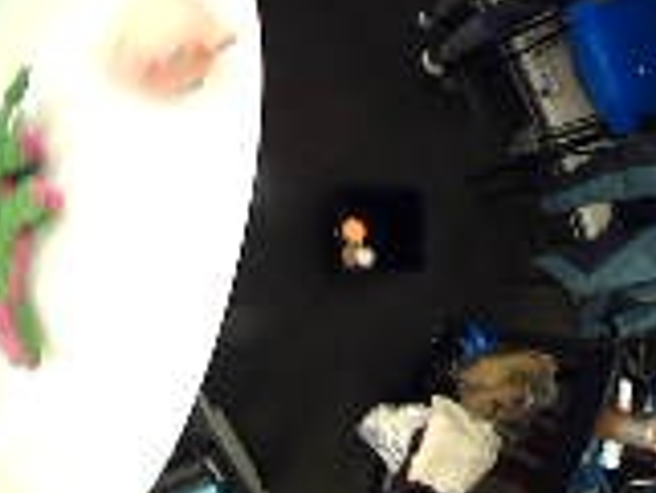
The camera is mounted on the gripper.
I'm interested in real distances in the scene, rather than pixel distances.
Based on this photo, what's the distance between point (319,30) and point (548,315)?
Answer: Point (319,30) and point (548,315) are 7 feet apart.
Based on this photo, what's the distance between point (564,307) and point (169,283)?
Answer: Point (564,307) and point (169,283) are 7 feet apart.
Based on this photo, what's the distance between point (205,352) and point (380,144)?
Answer: Point (205,352) and point (380,144) are 4 feet apart.
From the viewpoint of this shot, is point (319,30) under 2 feet away?
Answer: no
Give me the depth of point (548,315).
Answer: Point (548,315) sits 5 feet from the camera.
